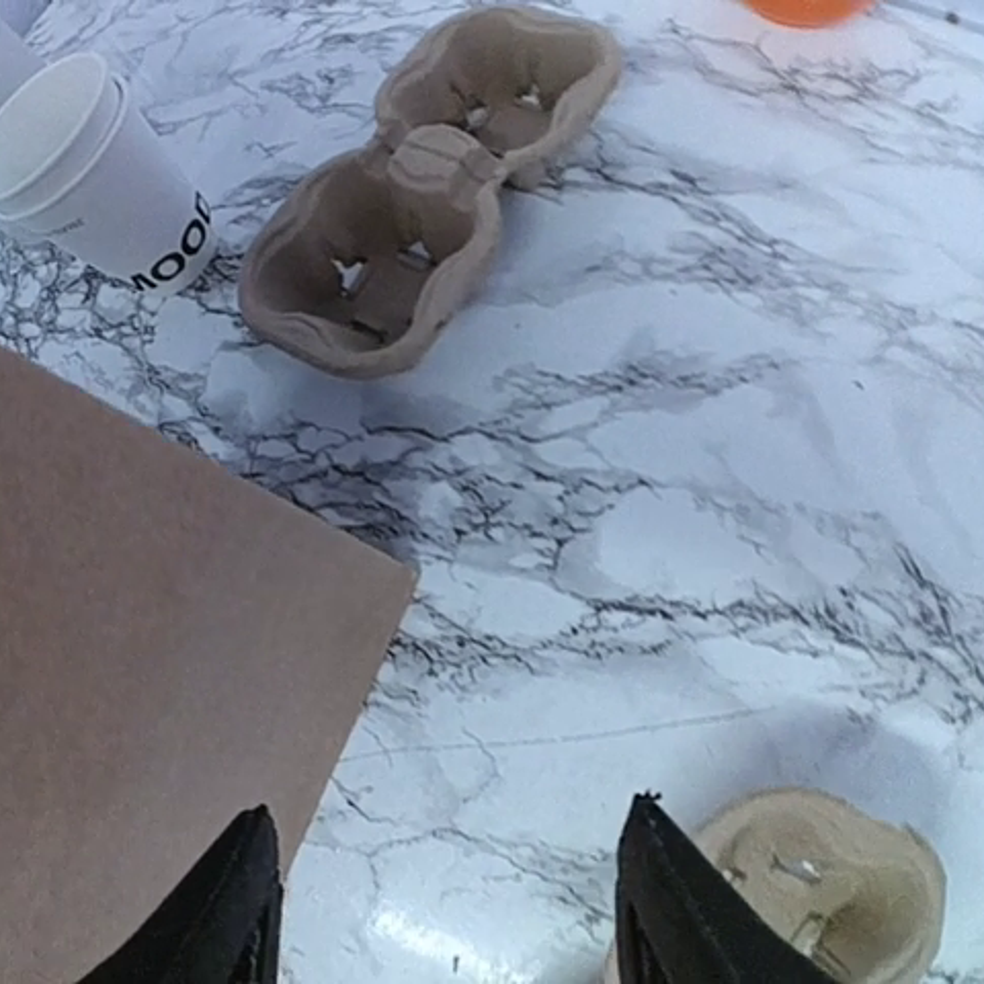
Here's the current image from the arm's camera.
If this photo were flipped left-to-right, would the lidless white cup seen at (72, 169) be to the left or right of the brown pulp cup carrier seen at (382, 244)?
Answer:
Right
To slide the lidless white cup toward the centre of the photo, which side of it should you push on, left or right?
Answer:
Left
